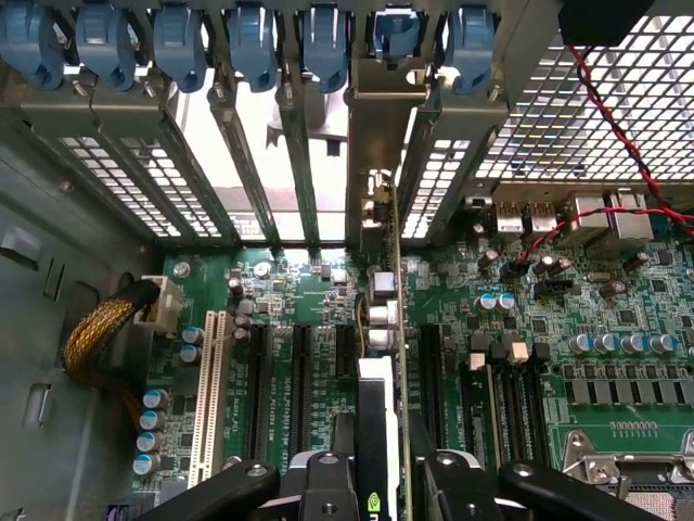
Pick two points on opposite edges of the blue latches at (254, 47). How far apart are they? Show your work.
True size ~ 1.2 cm
Endpoints: (230, 49), (275, 46)
Size in pixels = sqrt((275 - 230)**2 + (49 - 46)**2) = 45 px
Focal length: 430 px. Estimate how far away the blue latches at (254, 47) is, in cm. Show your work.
Depth = focal length * true size / size in pixels = 430 * 1.2 / 45 = 11.5 cm
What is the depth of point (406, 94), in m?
0.122
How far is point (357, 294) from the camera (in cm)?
21.9
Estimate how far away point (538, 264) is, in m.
0.218
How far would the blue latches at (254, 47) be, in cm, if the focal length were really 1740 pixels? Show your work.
Depth = focal length * true size / size in pixels = 1740 * 1.2 / 45 = 46.4 cm
